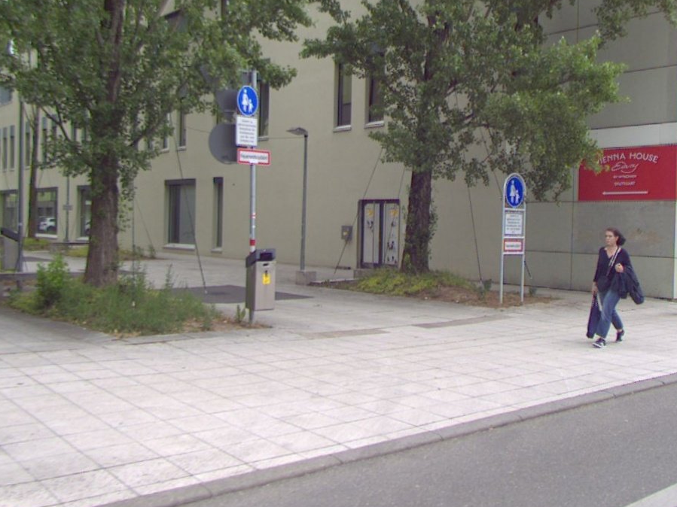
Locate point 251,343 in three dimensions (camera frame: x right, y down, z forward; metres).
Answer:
(-1.09, 1.08, 9.40)

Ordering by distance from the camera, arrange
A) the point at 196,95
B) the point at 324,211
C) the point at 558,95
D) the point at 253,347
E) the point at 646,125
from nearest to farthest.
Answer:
the point at 253,347, the point at 196,95, the point at 558,95, the point at 646,125, the point at 324,211

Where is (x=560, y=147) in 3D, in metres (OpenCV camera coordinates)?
(4.24, -1.96, 14.15)

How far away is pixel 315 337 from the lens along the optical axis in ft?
33.5

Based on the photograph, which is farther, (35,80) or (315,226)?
(315,226)

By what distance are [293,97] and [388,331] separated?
57.2ft

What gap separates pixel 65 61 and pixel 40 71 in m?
0.44

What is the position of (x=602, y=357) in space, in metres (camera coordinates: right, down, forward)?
(3.21, 1.22, 9.07)

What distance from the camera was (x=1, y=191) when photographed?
5360cm

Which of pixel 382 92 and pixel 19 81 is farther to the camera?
pixel 382 92

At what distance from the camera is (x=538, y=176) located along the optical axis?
51.6ft

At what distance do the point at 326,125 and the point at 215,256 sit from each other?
7.54 metres

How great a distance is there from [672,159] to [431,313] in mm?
7251

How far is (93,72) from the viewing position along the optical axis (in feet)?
38.4

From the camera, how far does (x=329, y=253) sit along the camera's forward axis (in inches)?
1009

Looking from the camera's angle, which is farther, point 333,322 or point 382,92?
point 382,92

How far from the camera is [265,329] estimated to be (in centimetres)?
1047

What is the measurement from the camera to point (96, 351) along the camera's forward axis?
8247mm

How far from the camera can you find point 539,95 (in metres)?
13.7

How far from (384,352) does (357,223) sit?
15.6 m

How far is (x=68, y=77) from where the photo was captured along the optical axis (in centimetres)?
1145

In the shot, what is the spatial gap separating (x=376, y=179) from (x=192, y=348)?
15.6 m

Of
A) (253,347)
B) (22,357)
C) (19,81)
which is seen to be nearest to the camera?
(22,357)
